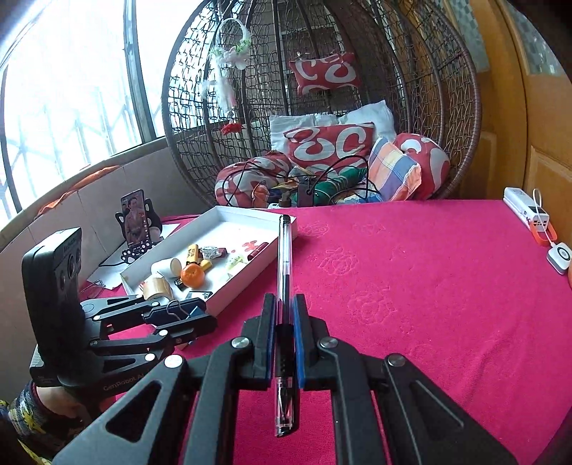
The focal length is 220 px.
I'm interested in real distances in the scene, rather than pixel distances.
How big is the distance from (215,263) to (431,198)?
501 mm

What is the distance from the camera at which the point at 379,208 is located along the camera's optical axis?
17.56 inches

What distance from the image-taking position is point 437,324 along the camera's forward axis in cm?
19.7

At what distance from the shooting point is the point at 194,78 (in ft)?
2.038

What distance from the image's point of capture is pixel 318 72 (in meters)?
0.755

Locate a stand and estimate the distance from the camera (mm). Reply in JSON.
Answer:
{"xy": [153, 223], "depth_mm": 510}

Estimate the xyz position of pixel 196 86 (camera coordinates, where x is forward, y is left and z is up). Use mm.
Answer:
(645, 338, 599)

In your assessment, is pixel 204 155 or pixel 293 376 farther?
pixel 204 155

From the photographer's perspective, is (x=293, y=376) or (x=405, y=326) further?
(x=405, y=326)

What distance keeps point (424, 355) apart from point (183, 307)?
0.245 meters

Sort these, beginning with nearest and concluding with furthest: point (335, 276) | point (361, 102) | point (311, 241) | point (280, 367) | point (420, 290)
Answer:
point (280, 367) < point (420, 290) < point (335, 276) < point (311, 241) < point (361, 102)

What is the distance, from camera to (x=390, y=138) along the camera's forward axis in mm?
742

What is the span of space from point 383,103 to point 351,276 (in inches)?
33.70

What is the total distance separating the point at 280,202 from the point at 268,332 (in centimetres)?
50.4

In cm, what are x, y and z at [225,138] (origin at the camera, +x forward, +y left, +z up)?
(82.2, 24.1, 42.6)

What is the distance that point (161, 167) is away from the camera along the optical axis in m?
0.737

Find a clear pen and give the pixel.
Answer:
(285,272)

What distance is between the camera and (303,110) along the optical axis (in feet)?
3.159

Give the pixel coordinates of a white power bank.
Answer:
(526,209)

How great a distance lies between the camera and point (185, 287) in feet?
1.159
